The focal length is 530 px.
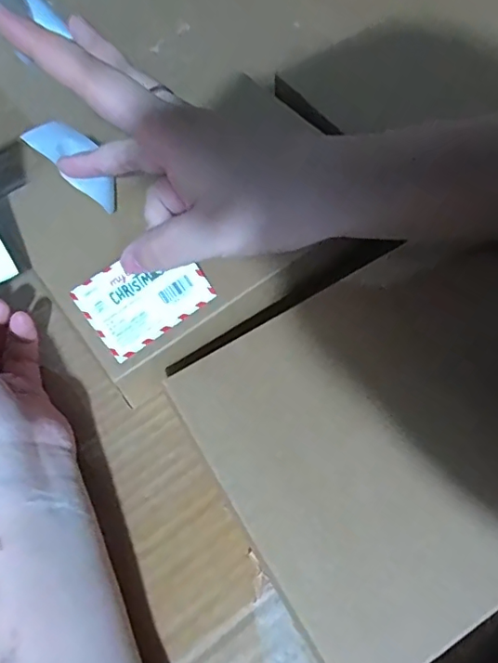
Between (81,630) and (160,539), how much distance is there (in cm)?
6.6

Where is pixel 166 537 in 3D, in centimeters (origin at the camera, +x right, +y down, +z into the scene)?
(-4.2, 10.5, 26.9)

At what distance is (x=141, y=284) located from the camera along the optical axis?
0.28 metres

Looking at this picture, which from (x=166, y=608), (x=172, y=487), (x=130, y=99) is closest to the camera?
(x=130, y=99)

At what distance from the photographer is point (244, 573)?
25.6 centimetres

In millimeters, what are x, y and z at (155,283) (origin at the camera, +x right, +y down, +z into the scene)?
(-50, -26, 283)

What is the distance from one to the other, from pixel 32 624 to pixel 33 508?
0.04m

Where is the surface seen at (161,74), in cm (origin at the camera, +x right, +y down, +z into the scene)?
(-7.8, -22.9, 47.0)

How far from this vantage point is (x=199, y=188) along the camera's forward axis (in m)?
0.23

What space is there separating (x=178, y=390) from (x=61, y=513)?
7.7 cm

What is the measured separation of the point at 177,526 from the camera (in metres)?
0.27

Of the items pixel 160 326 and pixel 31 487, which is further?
pixel 160 326

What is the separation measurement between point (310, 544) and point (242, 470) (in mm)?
43

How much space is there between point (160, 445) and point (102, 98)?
17.8 centimetres

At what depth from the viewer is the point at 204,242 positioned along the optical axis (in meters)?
0.24

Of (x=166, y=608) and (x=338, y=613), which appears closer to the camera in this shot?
(x=338, y=613)

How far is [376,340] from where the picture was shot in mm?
268

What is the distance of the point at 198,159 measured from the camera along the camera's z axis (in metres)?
0.23

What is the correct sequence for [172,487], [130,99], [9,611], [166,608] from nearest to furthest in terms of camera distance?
[9,611] < [130,99] < [166,608] < [172,487]

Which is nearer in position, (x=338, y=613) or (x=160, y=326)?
(x=338, y=613)

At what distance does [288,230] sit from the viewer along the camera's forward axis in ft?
0.79

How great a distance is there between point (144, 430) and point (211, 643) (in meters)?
0.11

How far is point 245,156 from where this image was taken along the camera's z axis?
22.6 cm
